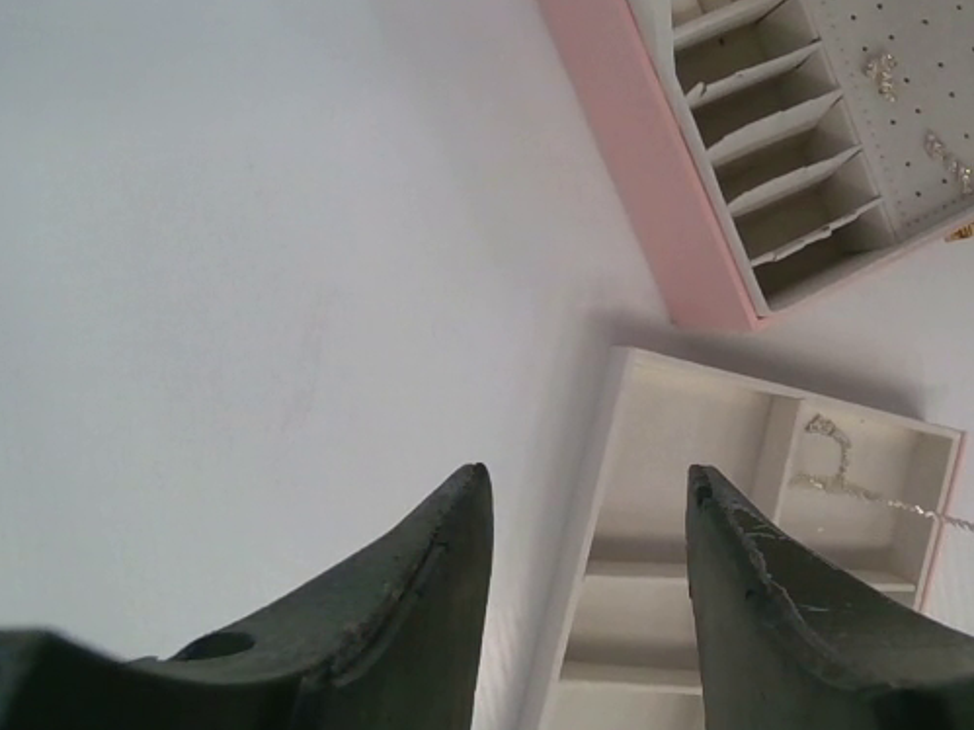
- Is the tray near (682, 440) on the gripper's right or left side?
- right
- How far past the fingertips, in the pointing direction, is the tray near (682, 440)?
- roughly 13.6 cm
